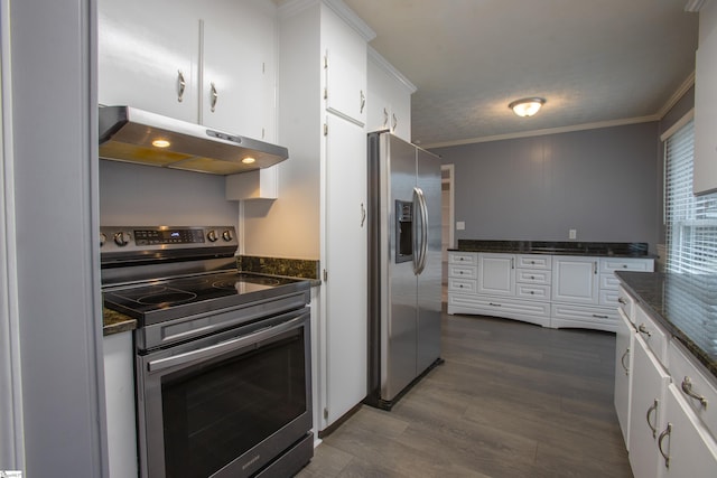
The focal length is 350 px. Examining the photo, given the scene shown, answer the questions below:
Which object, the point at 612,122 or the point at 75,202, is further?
the point at 612,122

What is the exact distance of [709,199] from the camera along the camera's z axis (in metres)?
2.73

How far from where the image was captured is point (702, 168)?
5.77 ft

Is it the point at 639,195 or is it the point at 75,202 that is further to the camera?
the point at 639,195

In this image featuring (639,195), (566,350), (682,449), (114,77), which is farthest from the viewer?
(639,195)

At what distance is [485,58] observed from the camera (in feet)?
8.73

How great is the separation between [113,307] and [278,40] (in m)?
1.62

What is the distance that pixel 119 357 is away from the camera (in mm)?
1108

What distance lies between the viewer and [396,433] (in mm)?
2031

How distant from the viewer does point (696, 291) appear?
1709 mm

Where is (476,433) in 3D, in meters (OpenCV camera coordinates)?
(0.67, 1.11, 2.02)

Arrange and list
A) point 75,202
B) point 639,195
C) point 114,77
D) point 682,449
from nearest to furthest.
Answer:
point 75,202
point 682,449
point 114,77
point 639,195

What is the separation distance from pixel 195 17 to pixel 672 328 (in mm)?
2211

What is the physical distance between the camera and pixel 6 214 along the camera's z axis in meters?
0.47

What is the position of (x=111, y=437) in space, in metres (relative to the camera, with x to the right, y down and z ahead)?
(-0.75, 0.60, 1.08)

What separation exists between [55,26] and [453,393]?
8.73 ft

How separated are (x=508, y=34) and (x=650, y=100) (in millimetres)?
2231

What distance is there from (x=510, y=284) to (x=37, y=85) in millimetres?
4564

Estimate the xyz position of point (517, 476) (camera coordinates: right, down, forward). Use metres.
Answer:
(0.75, 1.13, 1.68)

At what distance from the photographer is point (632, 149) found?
4.13m

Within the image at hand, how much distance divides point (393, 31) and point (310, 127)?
0.98m

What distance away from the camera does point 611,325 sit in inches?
151

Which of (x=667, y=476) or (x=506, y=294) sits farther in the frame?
(x=506, y=294)
